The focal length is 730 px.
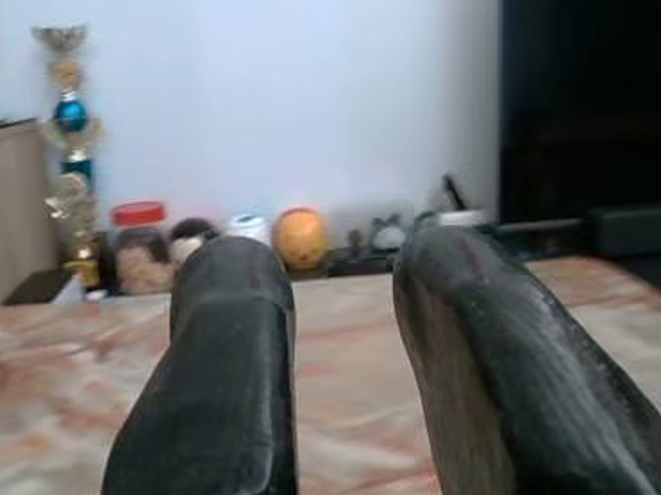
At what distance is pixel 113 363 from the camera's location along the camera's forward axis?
586 mm

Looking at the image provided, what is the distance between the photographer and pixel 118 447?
73 millimetres

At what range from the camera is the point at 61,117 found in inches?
54.90

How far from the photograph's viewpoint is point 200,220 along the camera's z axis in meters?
1.48

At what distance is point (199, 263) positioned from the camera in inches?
3.96

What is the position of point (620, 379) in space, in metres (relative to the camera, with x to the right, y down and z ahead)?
(0.029, 0.013, 0.074)

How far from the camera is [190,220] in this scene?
1466 millimetres

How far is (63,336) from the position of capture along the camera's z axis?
26.30 inches

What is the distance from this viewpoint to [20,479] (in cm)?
40.4

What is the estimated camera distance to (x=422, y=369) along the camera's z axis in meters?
0.09
